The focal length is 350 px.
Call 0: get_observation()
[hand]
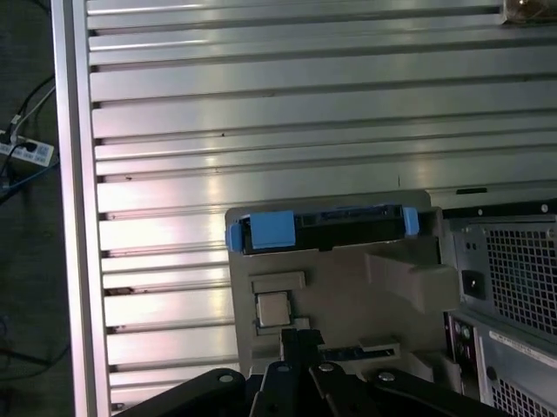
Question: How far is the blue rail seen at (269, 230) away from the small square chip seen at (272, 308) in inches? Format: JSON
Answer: {"value_in": 6.5}

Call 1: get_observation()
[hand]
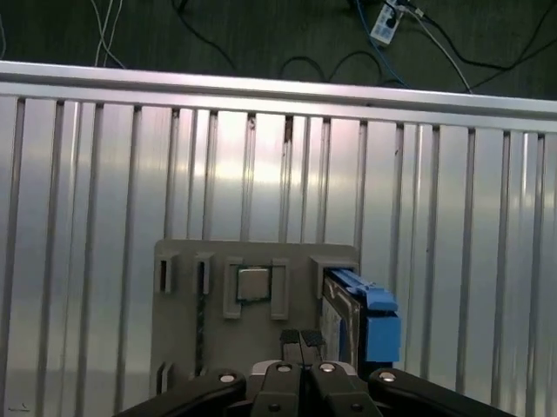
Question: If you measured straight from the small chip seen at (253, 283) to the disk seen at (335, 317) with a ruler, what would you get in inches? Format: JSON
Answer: {"value_in": 4.1}

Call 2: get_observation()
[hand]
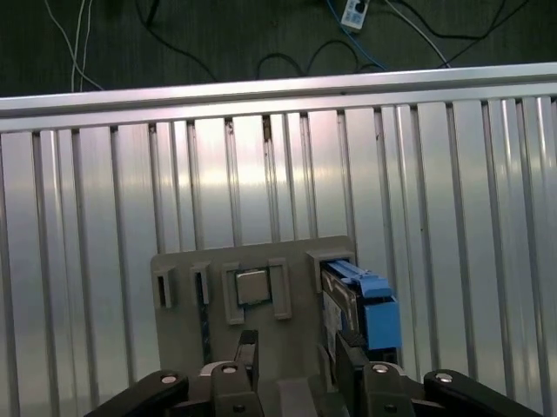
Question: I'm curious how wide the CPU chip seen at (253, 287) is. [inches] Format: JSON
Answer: {"value_in": 1.2}

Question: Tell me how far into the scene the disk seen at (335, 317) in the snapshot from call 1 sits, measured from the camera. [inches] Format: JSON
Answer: {"value_in": 10.5}

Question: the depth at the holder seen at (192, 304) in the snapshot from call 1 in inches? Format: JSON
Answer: {"value_in": 13.8}

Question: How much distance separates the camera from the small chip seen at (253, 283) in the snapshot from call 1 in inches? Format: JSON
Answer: {"value_in": 13.5}

